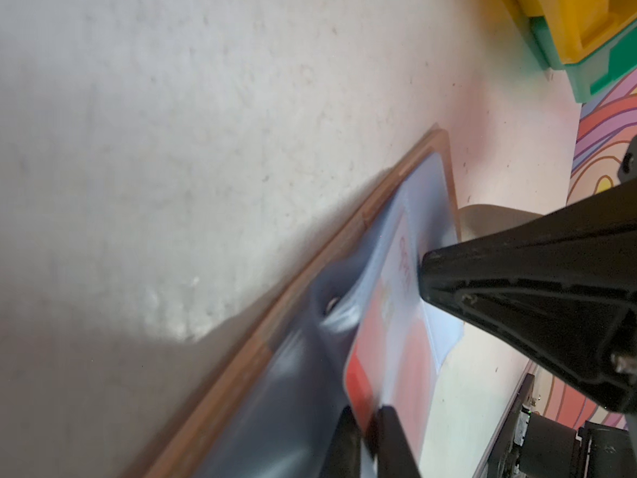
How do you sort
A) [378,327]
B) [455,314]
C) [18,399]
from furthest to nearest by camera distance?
[455,314], [378,327], [18,399]

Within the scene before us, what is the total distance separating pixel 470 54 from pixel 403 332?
4.34 inches

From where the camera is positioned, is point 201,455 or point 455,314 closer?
point 201,455

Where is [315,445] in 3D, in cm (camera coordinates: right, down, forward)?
(0.0, 4.5, 8.8)

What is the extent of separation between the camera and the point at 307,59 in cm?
7.5

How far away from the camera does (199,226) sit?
0.218 feet

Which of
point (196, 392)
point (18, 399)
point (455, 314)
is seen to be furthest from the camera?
point (455, 314)

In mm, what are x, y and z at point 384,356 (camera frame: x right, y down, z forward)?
(19, 31, 102)

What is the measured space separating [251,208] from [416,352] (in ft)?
0.280

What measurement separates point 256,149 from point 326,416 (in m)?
0.061

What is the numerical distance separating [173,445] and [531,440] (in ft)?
1.438

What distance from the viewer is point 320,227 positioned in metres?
0.091

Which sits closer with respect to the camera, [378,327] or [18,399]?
[18,399]

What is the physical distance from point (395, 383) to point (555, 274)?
5.7cm

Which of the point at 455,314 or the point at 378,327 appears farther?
the point at 455,314

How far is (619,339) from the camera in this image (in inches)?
4.16

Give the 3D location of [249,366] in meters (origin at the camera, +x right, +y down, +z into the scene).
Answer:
(-0.014, 0.025, 0.081)

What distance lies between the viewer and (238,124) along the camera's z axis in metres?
0.067

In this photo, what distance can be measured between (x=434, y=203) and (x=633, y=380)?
8.2cm

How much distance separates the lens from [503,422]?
380 mm

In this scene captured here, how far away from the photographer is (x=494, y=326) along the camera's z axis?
12.7 cm

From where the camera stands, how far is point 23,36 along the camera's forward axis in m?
0.045

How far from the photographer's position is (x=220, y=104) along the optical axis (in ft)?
0.209
